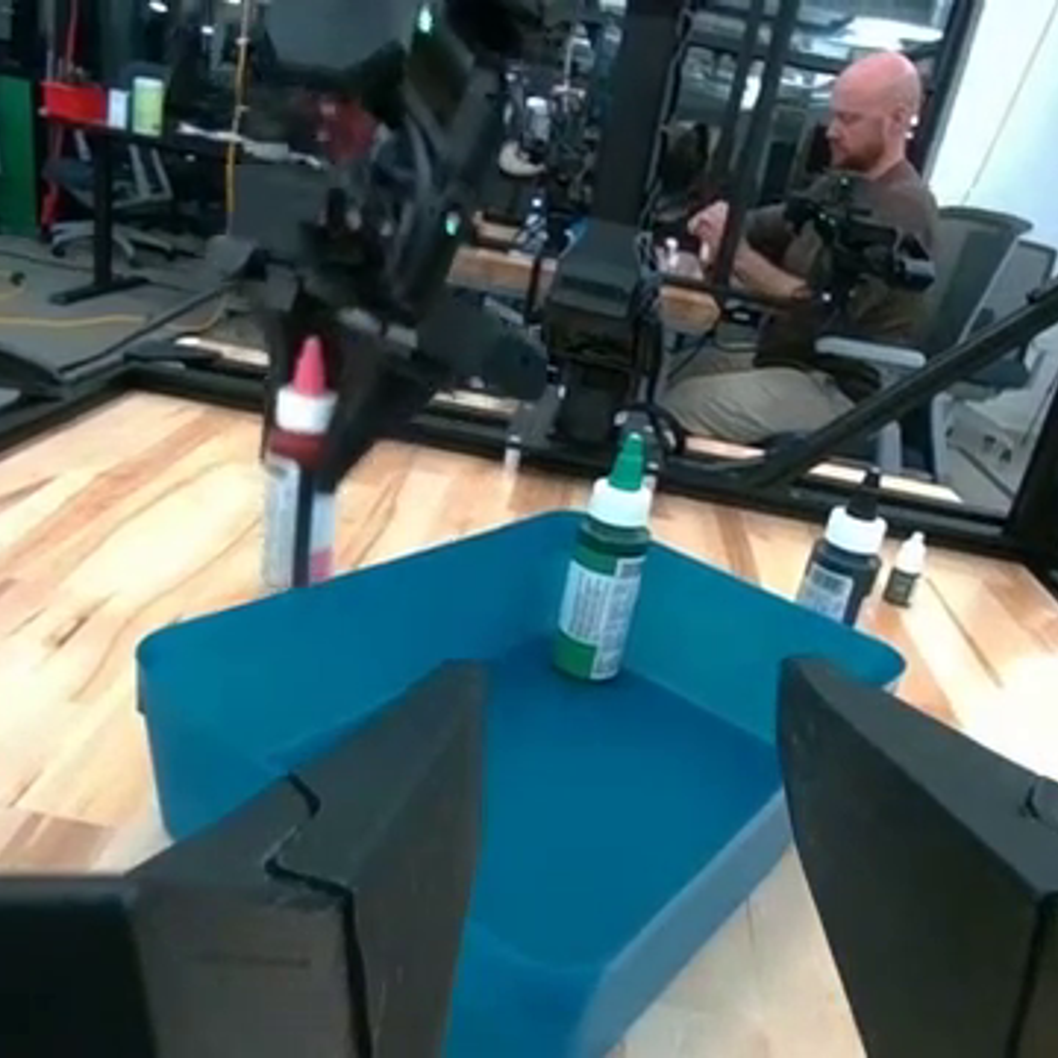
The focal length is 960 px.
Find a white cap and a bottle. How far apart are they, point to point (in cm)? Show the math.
White cap: at (856, 533), depth ≈ 47.1 cm
Bottle: at (615, 530), depth ≈ 43.7 cm
Difference across the image ≈ 12.2 cm
Depth difference = 47.1 − 43.7 = 3.4 cm
Distance = √(difference across the image² + depth difference²) = √(12.2² + 3.4²) = 12.7 cm
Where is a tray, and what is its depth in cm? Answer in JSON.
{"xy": [636, 824], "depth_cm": 37.6}
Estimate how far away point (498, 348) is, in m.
0.40
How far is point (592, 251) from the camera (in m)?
0.69
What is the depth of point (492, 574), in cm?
45.4
